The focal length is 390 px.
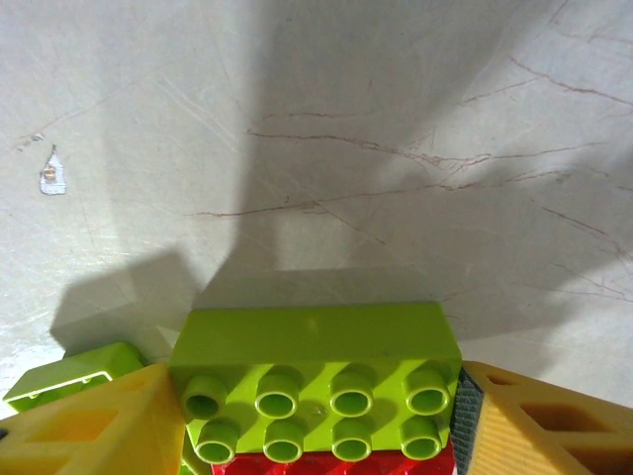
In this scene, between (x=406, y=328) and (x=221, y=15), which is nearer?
(x=221, y=15)

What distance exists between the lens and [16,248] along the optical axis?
92 mm

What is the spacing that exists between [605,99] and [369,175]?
0.047 meters

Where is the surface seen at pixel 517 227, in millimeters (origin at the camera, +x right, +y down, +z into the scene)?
(46, -3, 87)

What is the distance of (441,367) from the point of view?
0.272 feet

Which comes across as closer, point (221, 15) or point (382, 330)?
point (221, 15)

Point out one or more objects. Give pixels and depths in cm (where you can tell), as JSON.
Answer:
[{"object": "red lego", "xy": [326, 463]}, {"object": "lime green lego", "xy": [314, 366], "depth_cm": 8.3}]

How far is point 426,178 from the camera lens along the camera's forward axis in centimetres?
8.2

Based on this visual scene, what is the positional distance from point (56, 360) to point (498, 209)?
0.123 metres

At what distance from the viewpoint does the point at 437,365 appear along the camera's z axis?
3.26 inches

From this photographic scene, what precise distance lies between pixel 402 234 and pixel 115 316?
0.076 metres

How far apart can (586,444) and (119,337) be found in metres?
0.105

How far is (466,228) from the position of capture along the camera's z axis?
0.287ft

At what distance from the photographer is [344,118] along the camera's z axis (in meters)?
0.076

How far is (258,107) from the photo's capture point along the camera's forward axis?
0.248 ft

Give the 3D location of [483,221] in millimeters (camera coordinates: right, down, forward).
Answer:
(38, -4, 87)

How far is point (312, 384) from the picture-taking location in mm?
86
